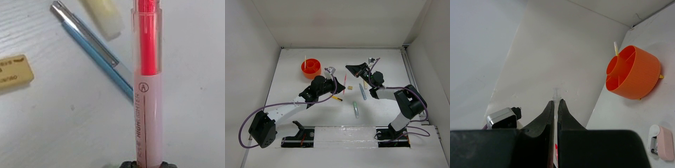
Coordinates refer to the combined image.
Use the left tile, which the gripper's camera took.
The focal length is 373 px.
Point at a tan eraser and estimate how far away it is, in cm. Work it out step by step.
Location: (7, 72)
Opposite edges: (4, 58), (12, 89)
Span in pixels = sqrt((12 - 4)^2 + (89 - 58)^2) = 32 px
Real span: about 2.6 cm
Distance = focal length * real span / span in pixels = 373 * 2.6 / 32 = 30.3 cm
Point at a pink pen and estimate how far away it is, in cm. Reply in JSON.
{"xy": [147, 67], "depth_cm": 12.5}
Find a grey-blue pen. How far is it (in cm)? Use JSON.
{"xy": [91, 51], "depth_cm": 35.7}
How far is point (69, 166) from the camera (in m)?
0.320
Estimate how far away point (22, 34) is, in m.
0.323
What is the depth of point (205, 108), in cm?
43.8
